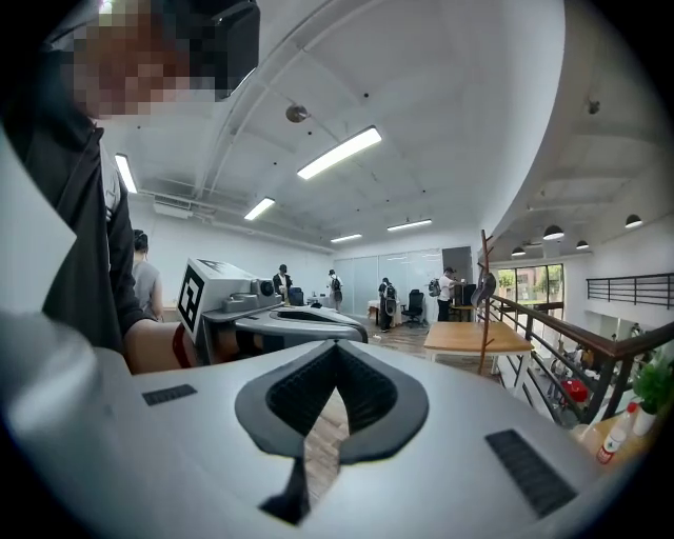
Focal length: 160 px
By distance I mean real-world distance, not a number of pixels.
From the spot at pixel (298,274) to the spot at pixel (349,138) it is 5.02 m.
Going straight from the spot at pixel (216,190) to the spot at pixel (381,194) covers 4.27 m.
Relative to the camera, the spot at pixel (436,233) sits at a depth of 4.50 m.
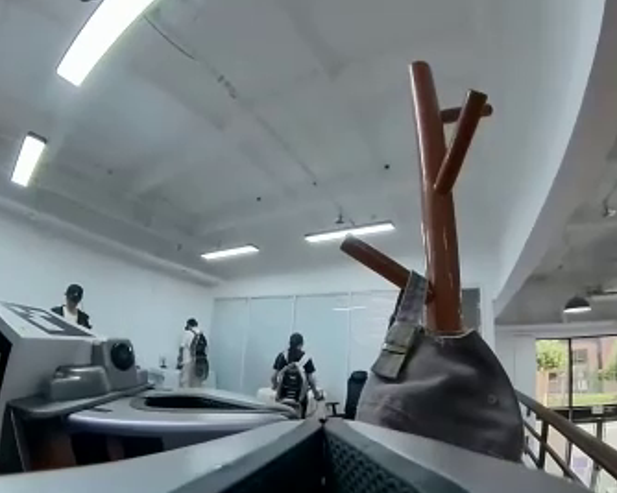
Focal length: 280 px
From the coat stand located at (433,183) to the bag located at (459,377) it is 0.18 m.
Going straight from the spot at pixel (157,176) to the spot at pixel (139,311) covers 2.50 m.
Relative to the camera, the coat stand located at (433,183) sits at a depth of 0.25 m.
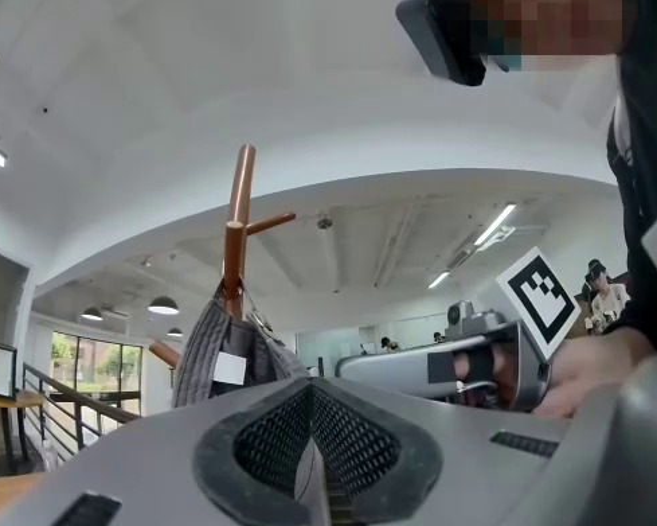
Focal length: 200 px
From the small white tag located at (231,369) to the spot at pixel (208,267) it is 5.06 m.
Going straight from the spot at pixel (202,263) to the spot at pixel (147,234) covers 3.52 m.
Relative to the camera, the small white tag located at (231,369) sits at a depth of 0.17 m.
